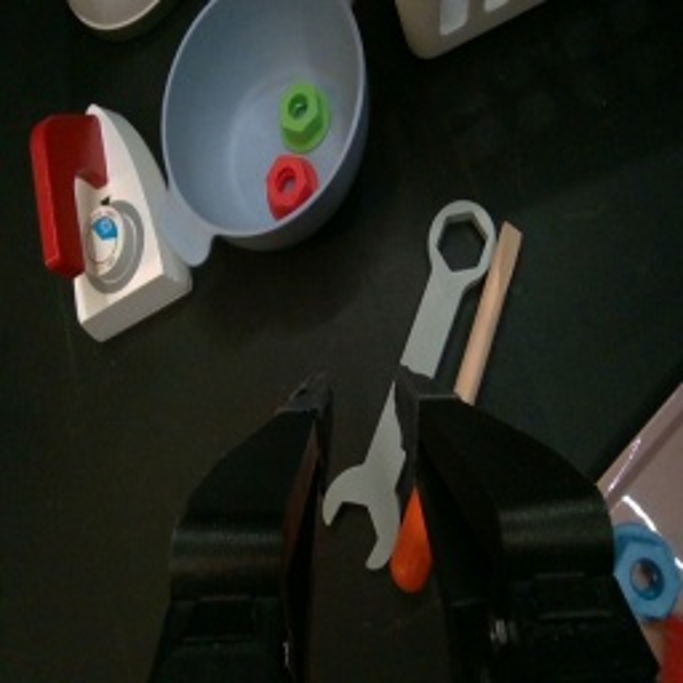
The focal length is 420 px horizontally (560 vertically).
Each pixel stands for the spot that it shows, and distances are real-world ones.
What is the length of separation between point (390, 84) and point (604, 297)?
165 millimetres

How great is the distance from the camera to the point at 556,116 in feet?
0.816

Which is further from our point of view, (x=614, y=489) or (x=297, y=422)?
(x=614, y=489)

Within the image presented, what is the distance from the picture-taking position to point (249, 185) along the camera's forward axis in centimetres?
27.6

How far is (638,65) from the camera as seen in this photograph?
24.1cm

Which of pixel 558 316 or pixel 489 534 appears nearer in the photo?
pixel 489 534

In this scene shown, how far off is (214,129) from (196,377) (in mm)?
123

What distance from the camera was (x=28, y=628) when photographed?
28.7 centimetres

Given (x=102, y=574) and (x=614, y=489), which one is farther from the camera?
(x=102, y=574)

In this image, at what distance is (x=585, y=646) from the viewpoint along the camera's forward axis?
0.211 feet

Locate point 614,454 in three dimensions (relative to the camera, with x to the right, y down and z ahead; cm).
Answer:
(14.5, 4.5, 22.0)

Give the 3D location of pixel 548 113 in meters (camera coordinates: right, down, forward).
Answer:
(0.125, -0.103, 0.250)

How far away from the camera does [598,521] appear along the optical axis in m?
0.072

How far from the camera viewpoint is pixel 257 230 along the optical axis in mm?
223

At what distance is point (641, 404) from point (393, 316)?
5.40 inches

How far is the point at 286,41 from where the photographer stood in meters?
0.272

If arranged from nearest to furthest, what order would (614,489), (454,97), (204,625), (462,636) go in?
(204,625)
(462,636)
(614,489)
(454,97)

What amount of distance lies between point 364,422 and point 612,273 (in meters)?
0.152

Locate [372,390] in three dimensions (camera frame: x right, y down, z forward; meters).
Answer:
(0.019, 0.022, 0.252)

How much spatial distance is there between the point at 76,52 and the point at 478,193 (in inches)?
13.57

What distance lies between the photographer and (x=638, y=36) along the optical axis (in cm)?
24.4

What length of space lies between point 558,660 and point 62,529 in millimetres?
329

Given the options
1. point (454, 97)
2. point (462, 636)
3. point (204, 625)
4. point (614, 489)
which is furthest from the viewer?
point (454, 97)
